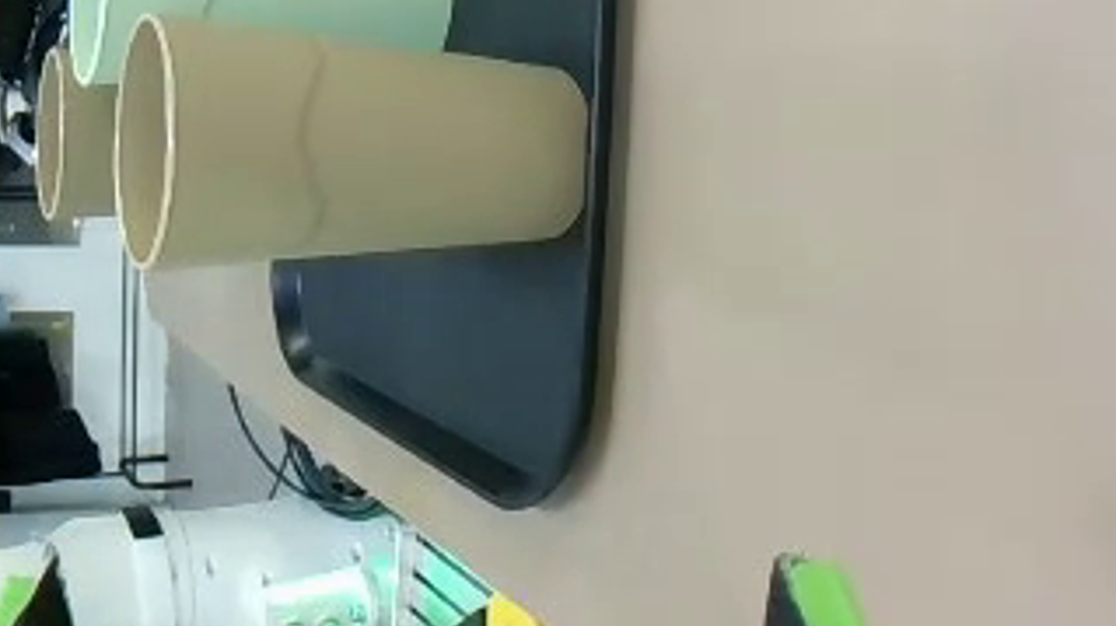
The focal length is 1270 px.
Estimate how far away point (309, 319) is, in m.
0.71
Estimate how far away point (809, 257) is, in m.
0.35
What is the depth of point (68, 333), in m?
4.31
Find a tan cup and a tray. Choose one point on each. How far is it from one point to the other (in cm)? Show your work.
Tan cup: pixel (267, 141), depth ≈ 39.1 cm
Tray: pixel (463, 351), depth ≈ 54.4 cm
Offset in the image plane ≈ 10.2 cm
Depth offset = 54.4 - 39.1 = 15.3 cm
Straight-line distance = √(offset in the image plane² + depth offset²) = √(10.2² + 15.3²) = 18.4 cm
